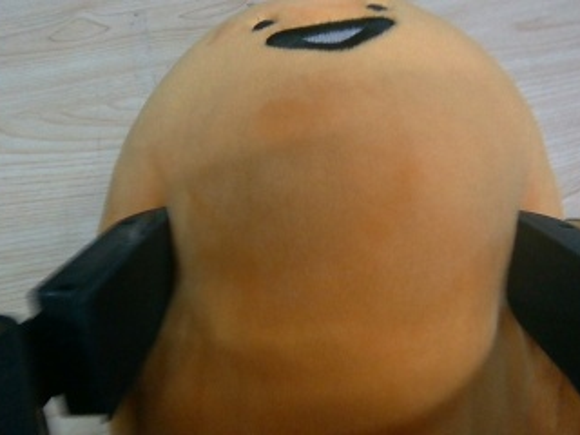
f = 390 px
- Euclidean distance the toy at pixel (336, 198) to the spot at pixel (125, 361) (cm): 5.3
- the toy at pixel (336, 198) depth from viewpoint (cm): 8.8
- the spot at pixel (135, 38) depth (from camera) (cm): 21.1
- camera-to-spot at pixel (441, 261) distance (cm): 8.6
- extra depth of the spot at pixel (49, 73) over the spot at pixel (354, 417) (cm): 12.3
